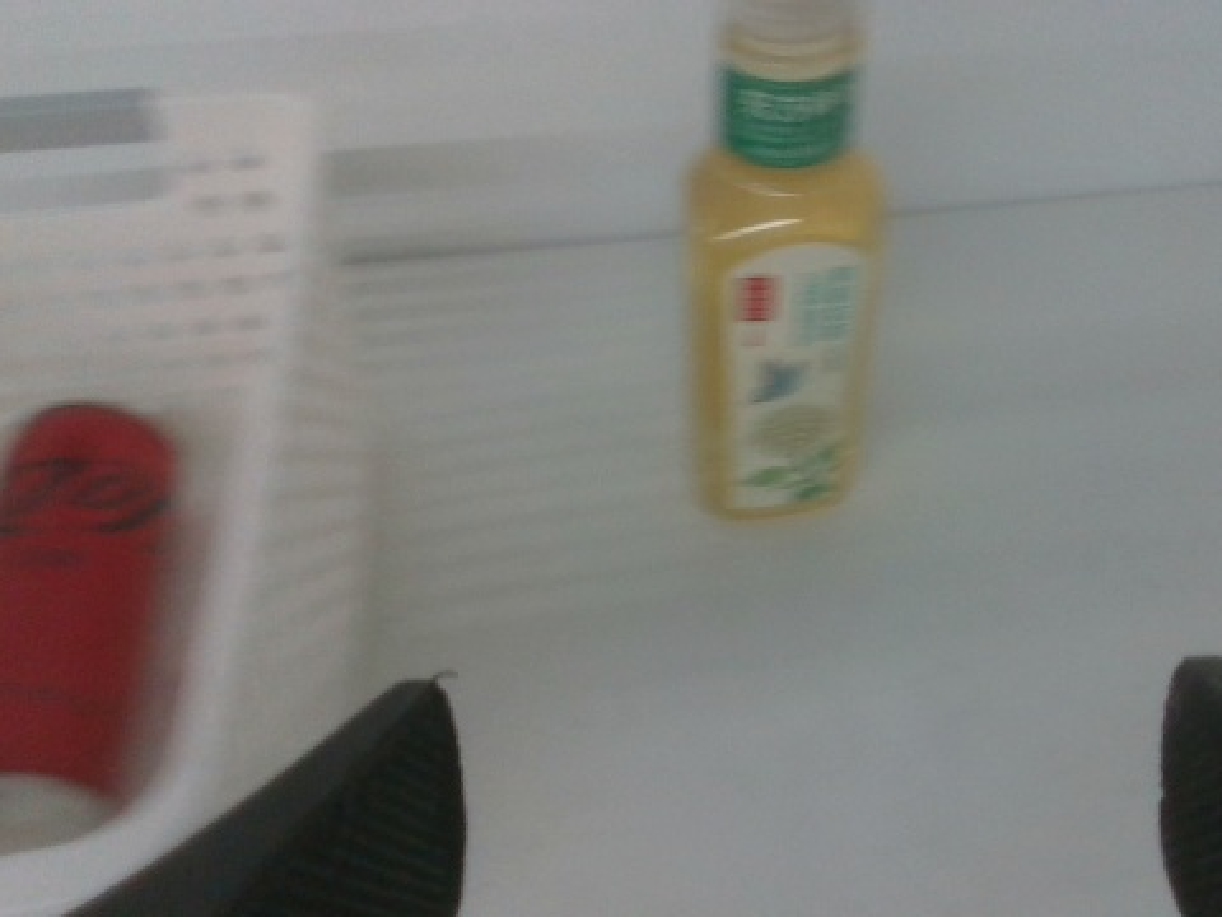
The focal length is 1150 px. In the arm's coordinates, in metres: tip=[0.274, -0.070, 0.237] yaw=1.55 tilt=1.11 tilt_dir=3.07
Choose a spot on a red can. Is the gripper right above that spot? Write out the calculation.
Red can: at (64, 599)
Where the gripper would land: below the image
Error right in the image ~ -0.186 m
Error up in the image ~ 0.132 m
Image right, in the arm's axes = (cos(yaw), sin(yaw)) = (cos(1.55), sin(1.55)) = (0.021, 1.000)
Image up, in the arm's axes = (-sin(yaw), cos(yaw)) = (-1.000, 0.021)
Move = error right * image right + error up * image up = -0.186 * (0.021, 1.000) + 0.132 * (-1.000, 0.021) = (-0.136, -0.183) m
New position = tip + move = (0.274, -0.070) + (-0.136, -0.183) = (0.138, -0.253) m
Length of the move = sqrt((-0.136)**2 + (-0.183)**2) = 0.228 m
Lined up (within 0.02 m)? 0.228 >= 0.02, so no
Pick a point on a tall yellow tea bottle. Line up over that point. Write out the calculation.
Tall yellow tea bottle: at (780, 304)
Where the gripper would land: below the image
Error right in the image ~ 0.009 m
Error up in the image ~ 0.222 m
Image right, in the arm's axes = (cos(yaw), sin(yaw)) = (cos(1.55), sin(1.55)) = (0.021, 1.000)
Image up, in the arm's axes = (-sin(yaw), cos(yaw)) = (-1.000, 0.021)
Move = error right * image right + error up * image up = 0.009 * (0.021, 1.000) + 0.222 * (-1.000, 0.021) = (-0.222, 0.014) m
New position = tip + move = (0.274, -0.070) + (-0.222, 0.014) = (0.052, -0.056) m
Length of the move = sqrt((-0.222)**2 + 0.014**2) = 0.222 m
Lined up before moving (within 0.02 m)? 0.222 >= 0.02, so no
